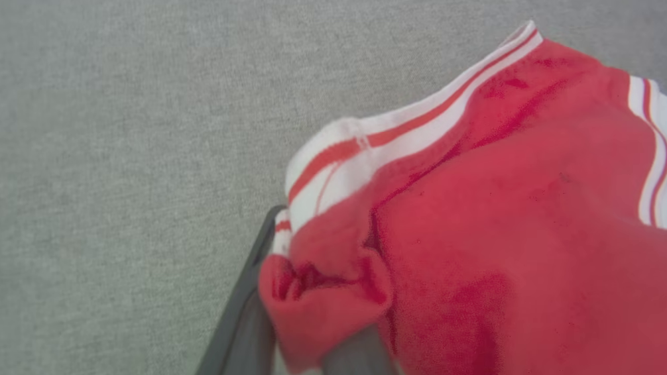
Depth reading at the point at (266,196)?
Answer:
It's roughly 15.3 centimeters from the lens.
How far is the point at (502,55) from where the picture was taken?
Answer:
17.9 centimeters from the camera.
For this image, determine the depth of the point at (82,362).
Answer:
The camera is 12.3 centimeters from the point at (82,362).
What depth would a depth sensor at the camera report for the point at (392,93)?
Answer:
About 18.0 centimeters.
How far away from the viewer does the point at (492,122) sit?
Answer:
Roughly 16.6 centimeters from the viewpoint.
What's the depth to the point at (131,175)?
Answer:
The depth is 15.0 centimeters.
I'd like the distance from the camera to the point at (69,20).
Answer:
18.4 centimeters or so.
